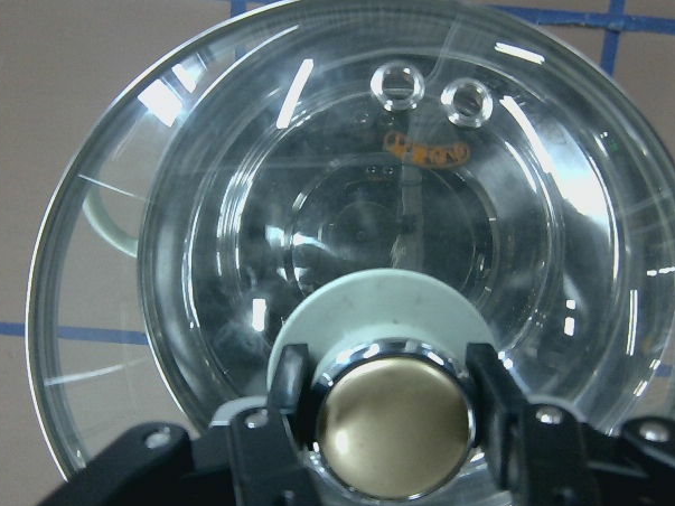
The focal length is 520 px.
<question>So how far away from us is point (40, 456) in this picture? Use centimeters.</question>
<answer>About 39.9 cm.</answer>
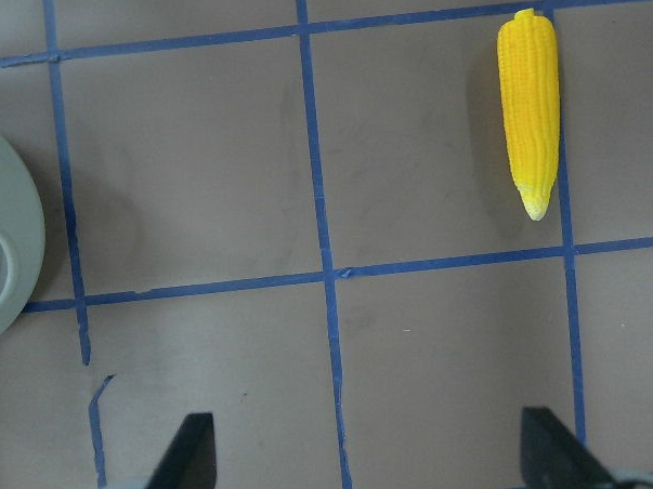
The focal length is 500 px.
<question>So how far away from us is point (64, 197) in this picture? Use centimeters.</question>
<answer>About 48.6 cm.</answer>
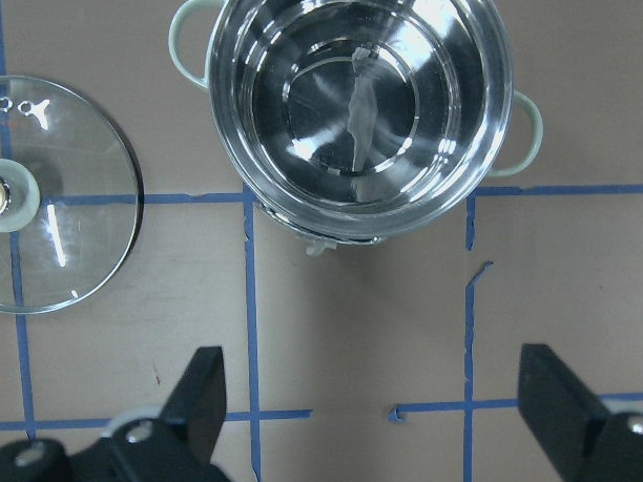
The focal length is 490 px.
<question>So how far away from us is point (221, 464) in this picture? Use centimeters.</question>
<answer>About 54.0 cm.</answer>
